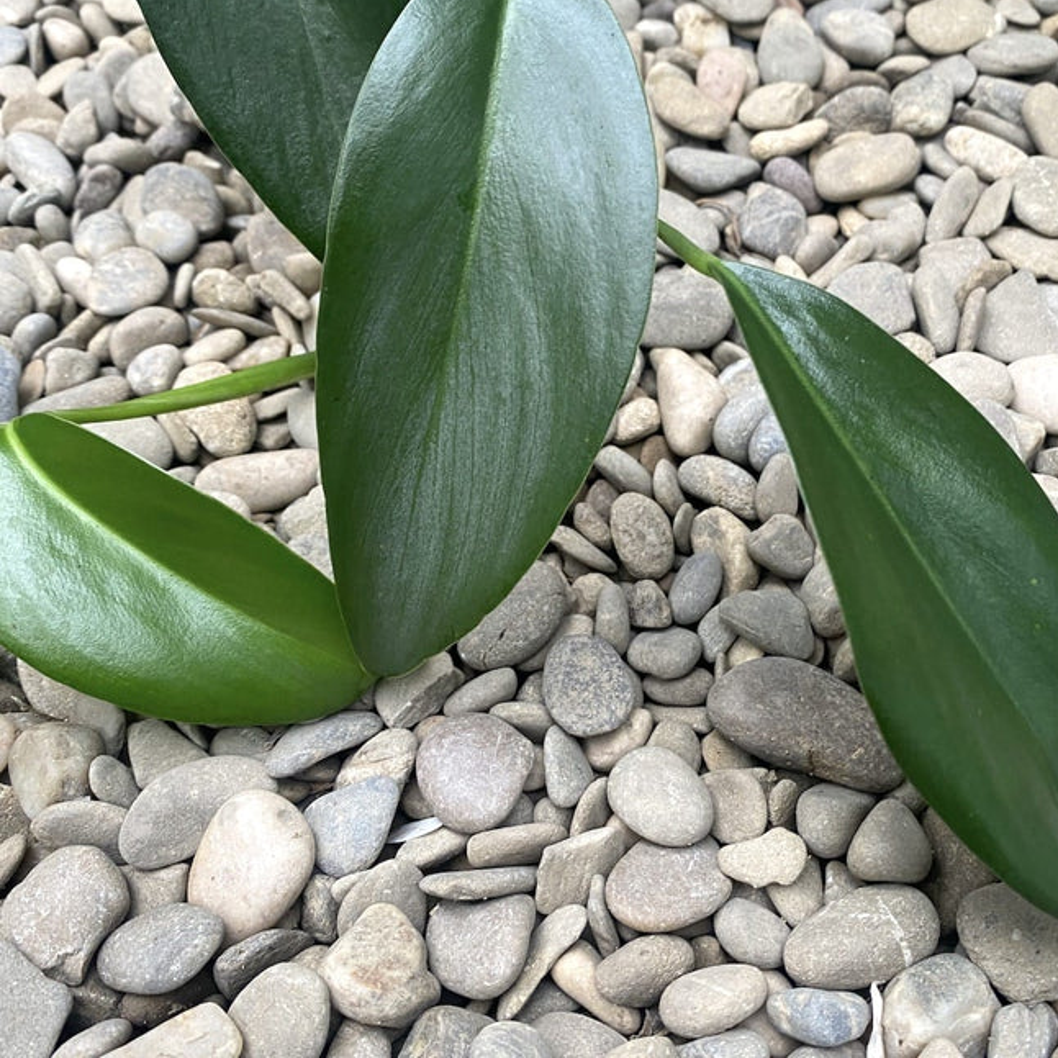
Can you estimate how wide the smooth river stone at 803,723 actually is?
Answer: 2.3 cm.
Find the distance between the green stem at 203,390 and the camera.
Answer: 44.5 cm.
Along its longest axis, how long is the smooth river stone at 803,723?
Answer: 4.6 cm.
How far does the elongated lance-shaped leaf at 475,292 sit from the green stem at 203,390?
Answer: 9.9 cm.
